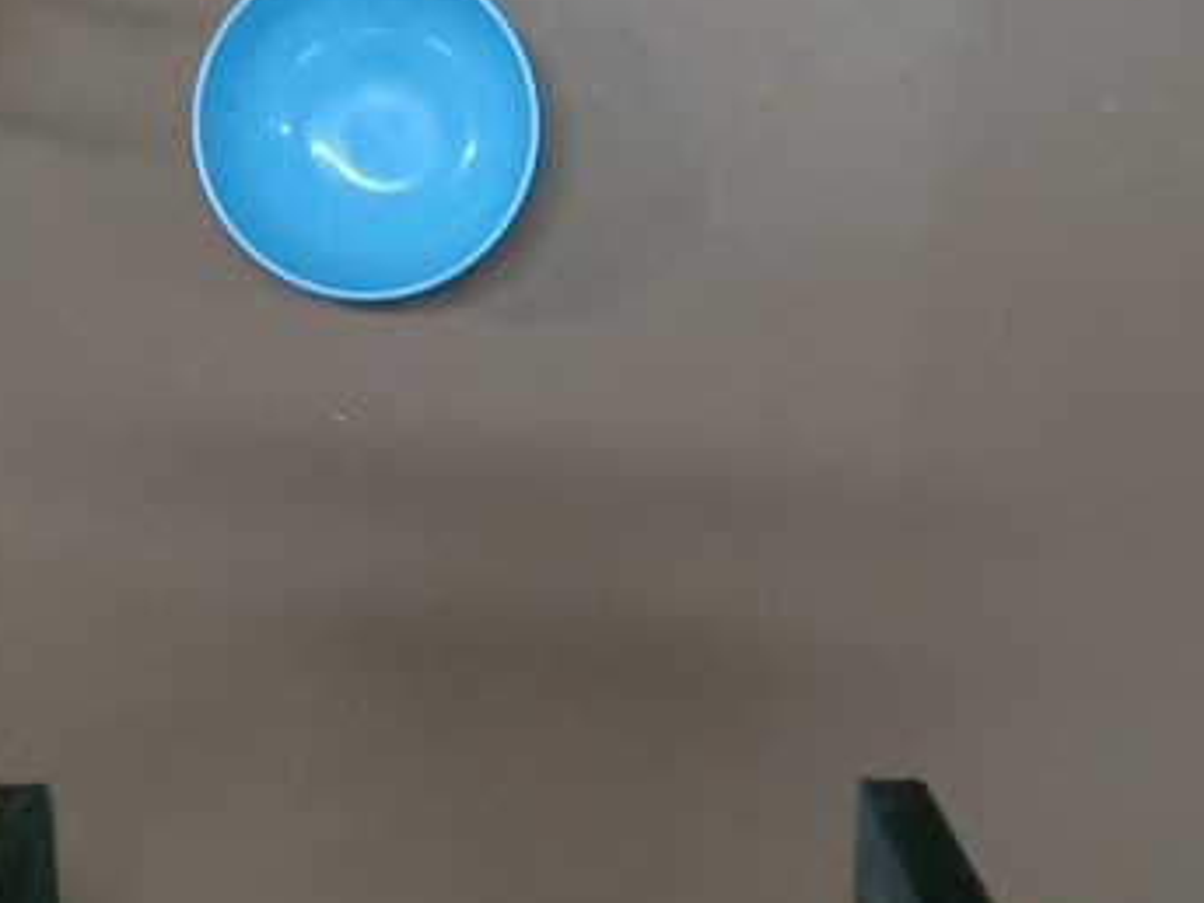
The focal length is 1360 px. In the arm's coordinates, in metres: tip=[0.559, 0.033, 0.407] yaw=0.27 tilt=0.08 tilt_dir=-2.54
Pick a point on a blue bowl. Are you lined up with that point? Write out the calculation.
Blue bowl: at (369, 124)
Going straight down, the gripper lands at: (595, 332)
Gap right in the picture: about -0.091 m
Gap up in the picture: about 0.088 m
Picture right, in the arm's axes = (cos(yaw), sin(yaw)) = (cos(0.27), sin(0.27)) = (0.964, 0.267)
Picture up, in the arm's axes = (-sin(yaw), cos(yaw)) = (-0.267, 0.964)
Move = gap right * picture right + gap up * picture up = -0.091 * (0.964, 0.267) + 0.088 * (-0.267, 0.964) = (-0.111, 0.061) m
Goal = tip + move = (0.559, 0.033) + (-0.111, 0.061) = (0.448, 0.094) m
Distance to move = sqrt((-0.111)^2 + 0.061^2) = 0.127 m
Lined up (within 0.02 m)? 0.127 >= 0.02, so no
